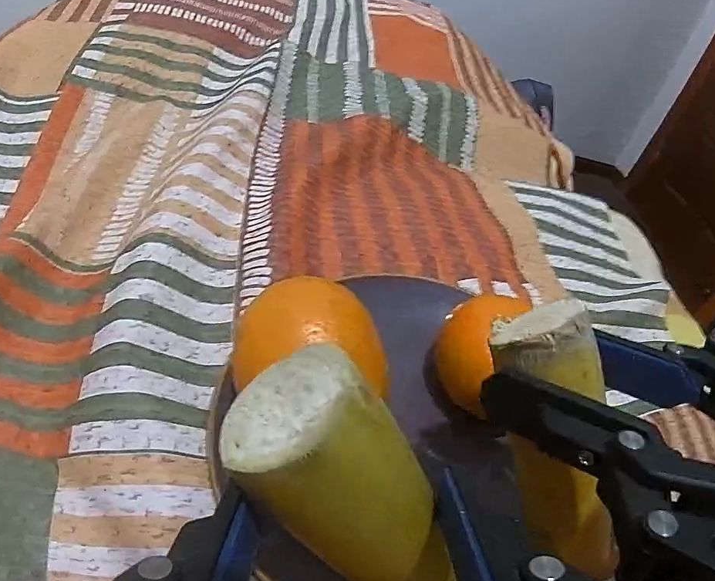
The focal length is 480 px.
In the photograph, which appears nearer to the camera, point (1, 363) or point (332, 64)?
point (1, 363)

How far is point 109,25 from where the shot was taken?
367 millimetres

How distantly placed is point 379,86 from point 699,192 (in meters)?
1.893

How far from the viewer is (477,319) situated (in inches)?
8.35

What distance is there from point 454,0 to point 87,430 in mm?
1525

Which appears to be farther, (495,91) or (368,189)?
(495,91)

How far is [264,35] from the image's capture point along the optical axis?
1.536 ft

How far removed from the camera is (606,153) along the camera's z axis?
2013 millimetres

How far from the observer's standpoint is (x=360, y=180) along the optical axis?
34.9cm

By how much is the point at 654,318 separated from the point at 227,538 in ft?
1.223

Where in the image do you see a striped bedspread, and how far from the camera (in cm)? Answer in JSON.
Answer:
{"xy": [45, 207], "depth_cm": 23.1}

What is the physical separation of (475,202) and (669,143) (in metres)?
2.029

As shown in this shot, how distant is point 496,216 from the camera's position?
1.162ft

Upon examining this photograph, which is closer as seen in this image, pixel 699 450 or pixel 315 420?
pixel 315 420

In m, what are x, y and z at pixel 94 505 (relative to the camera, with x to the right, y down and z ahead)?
(-0.104, 0.080, 0.150)

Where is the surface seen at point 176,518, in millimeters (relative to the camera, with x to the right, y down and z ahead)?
(-67, 81, 150)

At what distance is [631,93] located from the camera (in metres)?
1.730

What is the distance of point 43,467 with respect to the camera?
157mm
